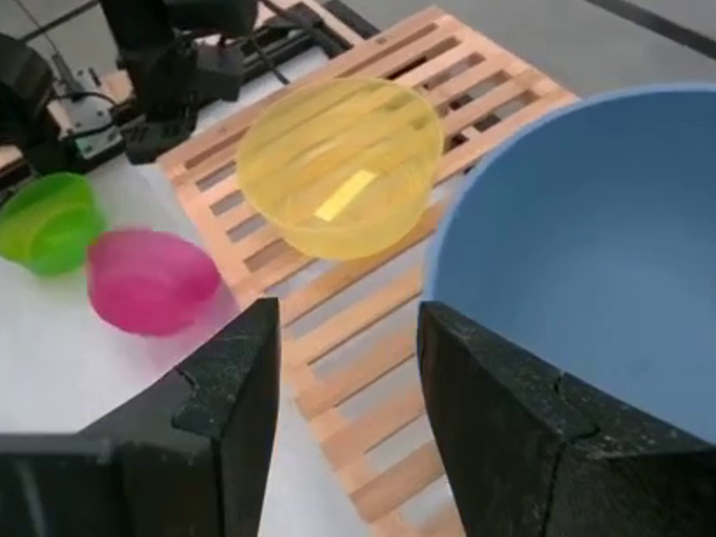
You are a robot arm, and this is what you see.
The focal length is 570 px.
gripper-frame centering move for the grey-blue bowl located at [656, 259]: 4.7 inches to the right, 1.1 inches down.
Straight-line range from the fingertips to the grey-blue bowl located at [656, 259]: 6.0 inches.
